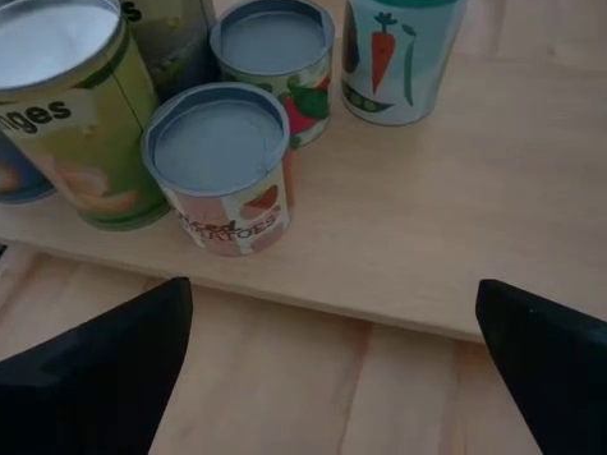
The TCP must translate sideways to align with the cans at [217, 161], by 0.049 m left.
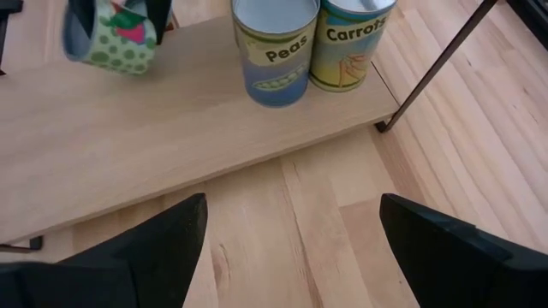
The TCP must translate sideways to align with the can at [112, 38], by 0.150 m left.
